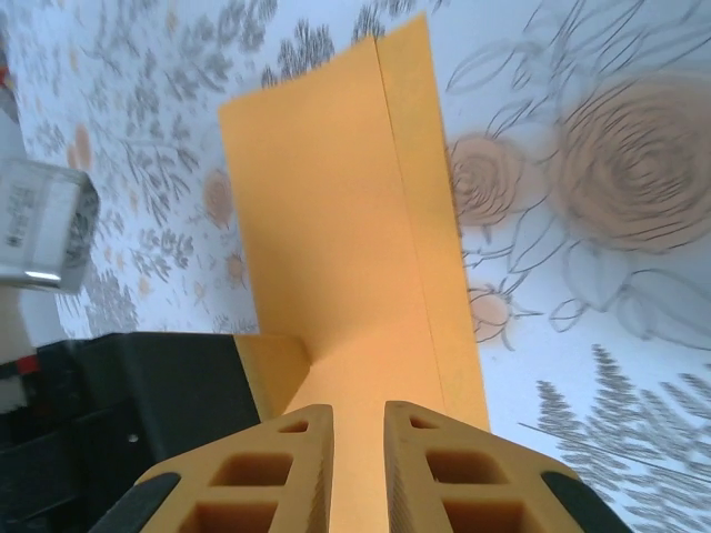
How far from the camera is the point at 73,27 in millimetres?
335

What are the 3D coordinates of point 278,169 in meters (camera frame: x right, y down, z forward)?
(-0.034, -0.041, 0.189)

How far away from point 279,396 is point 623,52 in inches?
5.59

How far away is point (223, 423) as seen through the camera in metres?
0.141

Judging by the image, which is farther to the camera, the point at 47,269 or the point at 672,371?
the point at 47,269

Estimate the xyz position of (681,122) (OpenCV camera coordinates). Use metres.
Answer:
(0.068, -0.030, 0.091)

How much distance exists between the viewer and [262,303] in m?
0.215

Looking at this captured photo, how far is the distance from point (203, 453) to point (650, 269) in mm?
101

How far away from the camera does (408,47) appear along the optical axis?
134mm

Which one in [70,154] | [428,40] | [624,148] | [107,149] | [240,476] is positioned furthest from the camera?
[70,154]

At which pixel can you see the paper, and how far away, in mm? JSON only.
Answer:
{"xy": [334, 222], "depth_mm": 170}

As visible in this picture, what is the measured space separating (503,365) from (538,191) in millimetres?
52

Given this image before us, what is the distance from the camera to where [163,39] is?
9.44 inches

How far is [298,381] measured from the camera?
17.8cm

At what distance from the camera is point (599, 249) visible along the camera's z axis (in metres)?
0.107

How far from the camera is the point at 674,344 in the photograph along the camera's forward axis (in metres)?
0.099

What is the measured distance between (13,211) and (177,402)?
0.283ft

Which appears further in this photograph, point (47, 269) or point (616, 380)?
point (47, 269)
